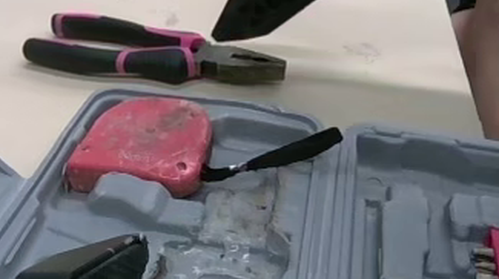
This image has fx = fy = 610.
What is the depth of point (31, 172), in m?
0.29
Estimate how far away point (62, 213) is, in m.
0.25
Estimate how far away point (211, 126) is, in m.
0.29
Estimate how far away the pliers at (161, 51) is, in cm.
35.7
